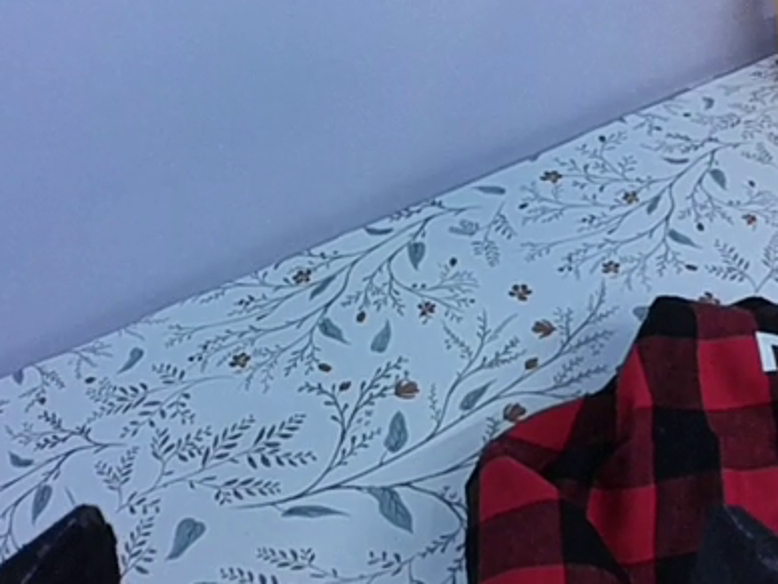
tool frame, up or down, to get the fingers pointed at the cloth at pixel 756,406 Down.
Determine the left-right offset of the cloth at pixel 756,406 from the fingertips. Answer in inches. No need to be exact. Right by 7 inches.
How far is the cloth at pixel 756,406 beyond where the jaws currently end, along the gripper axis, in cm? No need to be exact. 18 centimetres.
